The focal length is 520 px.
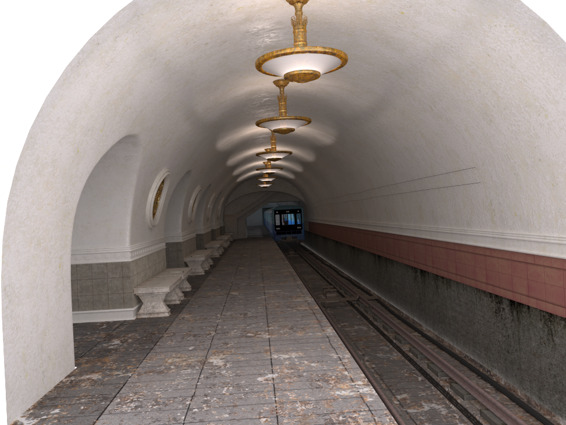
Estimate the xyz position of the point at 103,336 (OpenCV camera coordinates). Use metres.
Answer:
(-2.59, 1.79, 7.43)

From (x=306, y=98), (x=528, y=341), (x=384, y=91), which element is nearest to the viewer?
(x=528, y=341)

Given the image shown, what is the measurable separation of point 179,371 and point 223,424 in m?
1.62

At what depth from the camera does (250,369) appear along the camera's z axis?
550cm

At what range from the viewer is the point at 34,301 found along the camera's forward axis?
16.0 ft

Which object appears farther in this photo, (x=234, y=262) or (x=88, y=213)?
(x=234, y=262)

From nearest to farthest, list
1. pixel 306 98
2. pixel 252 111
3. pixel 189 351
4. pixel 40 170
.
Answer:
pixel 40 170, pixel 189 351, pixel 306 98, pixel 252 111

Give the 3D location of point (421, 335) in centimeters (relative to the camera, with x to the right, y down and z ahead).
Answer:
(284, 251, 1061)

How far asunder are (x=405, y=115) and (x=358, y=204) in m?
8.37

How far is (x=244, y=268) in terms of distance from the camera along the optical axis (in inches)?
620

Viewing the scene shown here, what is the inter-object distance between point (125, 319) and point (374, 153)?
672 cm

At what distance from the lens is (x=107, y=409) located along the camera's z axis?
179 inches

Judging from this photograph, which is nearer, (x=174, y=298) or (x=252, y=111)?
(x=174, y=298)

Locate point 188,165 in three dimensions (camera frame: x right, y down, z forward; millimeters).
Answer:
(-2289, -1131, 12428)

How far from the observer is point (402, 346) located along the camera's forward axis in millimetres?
9931

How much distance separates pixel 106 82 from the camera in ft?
17.1

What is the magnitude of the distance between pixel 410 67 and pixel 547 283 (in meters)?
3.26

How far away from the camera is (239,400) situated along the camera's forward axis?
15.1 feet

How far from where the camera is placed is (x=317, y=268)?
24.0 m

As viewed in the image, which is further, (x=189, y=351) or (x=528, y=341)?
(x=528, y=341)

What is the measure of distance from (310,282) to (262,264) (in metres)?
4.02

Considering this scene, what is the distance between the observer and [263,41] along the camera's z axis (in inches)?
274

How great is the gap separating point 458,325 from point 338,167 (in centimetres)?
840
